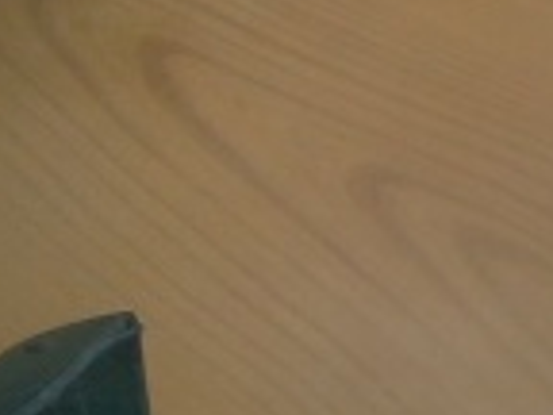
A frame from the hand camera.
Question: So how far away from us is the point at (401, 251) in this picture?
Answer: 22.6 centimetres

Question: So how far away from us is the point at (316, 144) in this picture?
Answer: 25.9 centimetres

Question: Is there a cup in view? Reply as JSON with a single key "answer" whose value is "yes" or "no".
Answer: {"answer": "no"}

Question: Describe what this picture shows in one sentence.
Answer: A blurry close view of a light brown wood-grain surface, with a dark, pointed shape at the bottom left that is probably part of the gripper.

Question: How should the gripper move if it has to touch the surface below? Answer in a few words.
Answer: Slowly and lightly, to avoid scratching it.

